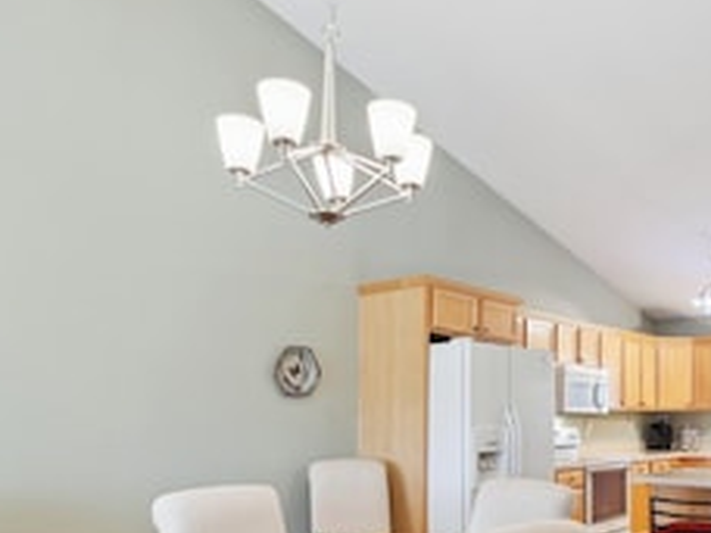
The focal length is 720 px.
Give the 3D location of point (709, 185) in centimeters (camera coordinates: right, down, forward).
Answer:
(245, -56, 475)

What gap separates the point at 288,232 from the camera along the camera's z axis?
14.6 feet

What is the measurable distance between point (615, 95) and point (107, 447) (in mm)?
3314

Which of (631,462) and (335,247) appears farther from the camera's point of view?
(631,462)

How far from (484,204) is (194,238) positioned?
2256 millimetres

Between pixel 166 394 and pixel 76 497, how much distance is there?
2.07 ft

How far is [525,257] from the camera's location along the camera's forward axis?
568 centimetres

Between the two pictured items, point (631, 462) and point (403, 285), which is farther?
point (631, 462)

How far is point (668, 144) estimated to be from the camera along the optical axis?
4500 millimetres

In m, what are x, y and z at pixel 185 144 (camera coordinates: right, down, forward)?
(-0.77, -0.55, 4.16)

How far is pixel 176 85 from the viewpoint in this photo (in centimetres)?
419

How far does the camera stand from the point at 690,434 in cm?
673

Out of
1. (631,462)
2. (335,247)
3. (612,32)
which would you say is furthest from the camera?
(631,462)

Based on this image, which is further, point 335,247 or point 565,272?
point 565,272

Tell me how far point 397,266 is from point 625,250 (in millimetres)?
2249

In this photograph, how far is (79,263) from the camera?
12.3ft

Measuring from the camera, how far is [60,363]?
3.60 metres

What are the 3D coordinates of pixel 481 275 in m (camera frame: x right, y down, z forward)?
(0.97, 0.09, 5.30)

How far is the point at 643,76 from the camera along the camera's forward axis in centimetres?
405

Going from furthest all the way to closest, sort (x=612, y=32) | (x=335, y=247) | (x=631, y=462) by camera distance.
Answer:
(x=631, y=462), (x=335, y=247), (x=612, y=32)

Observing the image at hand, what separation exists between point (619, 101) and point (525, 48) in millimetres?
647

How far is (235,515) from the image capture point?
2736mm

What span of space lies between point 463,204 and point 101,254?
2.47 meters
